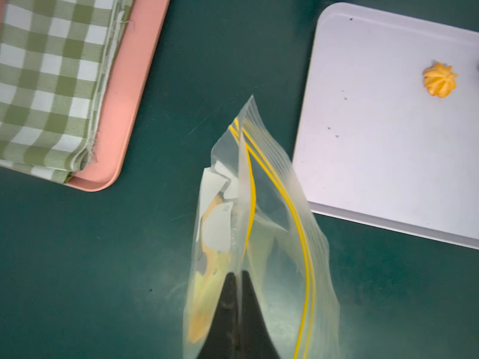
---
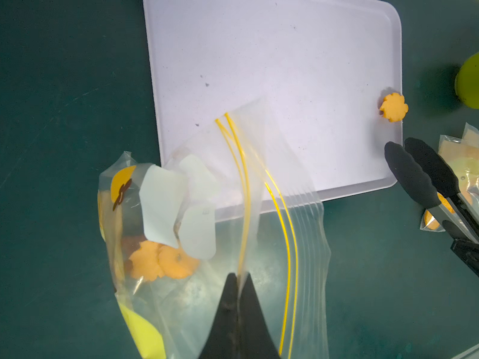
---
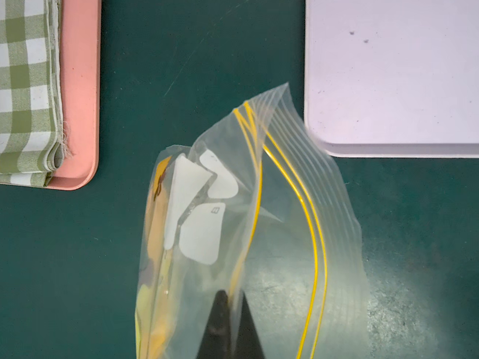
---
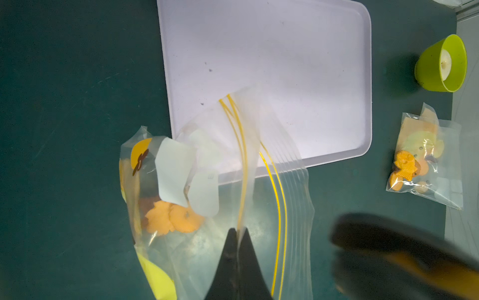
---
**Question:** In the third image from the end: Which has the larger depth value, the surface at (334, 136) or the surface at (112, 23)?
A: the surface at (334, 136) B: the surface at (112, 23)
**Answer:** A

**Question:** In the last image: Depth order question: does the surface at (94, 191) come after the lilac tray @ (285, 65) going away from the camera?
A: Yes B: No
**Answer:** B

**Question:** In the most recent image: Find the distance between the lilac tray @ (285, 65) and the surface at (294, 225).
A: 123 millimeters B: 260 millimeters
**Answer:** B

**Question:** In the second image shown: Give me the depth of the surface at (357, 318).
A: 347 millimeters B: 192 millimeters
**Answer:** A

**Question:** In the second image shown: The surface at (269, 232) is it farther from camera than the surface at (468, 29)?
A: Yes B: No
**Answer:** B

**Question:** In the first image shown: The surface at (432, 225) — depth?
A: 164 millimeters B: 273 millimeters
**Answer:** B

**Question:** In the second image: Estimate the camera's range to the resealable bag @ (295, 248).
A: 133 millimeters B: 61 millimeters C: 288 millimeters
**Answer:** C

